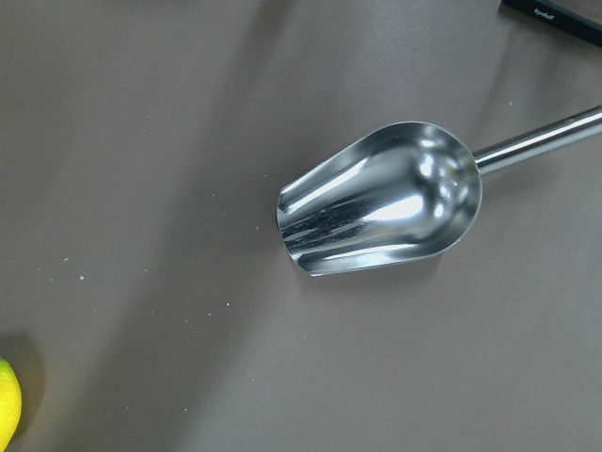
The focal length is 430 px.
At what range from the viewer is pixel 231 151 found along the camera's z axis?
1.139ft

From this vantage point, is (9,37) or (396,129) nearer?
(396,129)

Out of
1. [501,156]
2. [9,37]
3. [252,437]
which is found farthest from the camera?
[9,37]

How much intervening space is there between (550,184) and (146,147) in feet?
1.055

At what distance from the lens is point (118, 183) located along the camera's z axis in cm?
34.7

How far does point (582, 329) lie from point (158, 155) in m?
0.358

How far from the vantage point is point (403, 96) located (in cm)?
34.8

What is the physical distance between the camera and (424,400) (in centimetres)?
33.2

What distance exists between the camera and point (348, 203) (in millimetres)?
321

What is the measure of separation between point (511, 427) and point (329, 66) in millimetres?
314

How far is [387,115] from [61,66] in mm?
267

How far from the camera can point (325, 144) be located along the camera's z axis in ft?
1.137

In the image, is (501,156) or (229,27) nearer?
(501,156)

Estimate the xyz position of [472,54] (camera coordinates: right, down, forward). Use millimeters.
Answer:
(137, -137, 349)

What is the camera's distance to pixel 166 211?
13.58 inches

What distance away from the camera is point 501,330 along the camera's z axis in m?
0.335

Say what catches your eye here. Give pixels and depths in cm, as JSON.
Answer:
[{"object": "steel scoop", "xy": [381, 212], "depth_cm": 31.8}]

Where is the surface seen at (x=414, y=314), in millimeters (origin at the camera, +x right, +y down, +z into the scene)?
(87, 70, 337)
